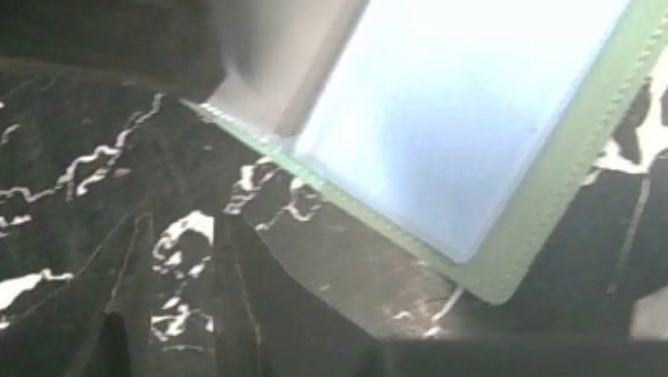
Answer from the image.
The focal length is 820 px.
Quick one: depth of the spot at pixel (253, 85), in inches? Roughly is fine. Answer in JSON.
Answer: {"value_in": 10}
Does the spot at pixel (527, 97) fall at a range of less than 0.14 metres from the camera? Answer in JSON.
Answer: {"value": false}
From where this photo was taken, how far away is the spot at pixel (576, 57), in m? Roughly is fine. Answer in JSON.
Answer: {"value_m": 0.22}
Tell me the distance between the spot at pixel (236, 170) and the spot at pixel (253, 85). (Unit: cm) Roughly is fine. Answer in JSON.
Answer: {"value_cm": 3}
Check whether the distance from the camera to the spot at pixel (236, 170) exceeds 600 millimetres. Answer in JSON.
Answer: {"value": false}
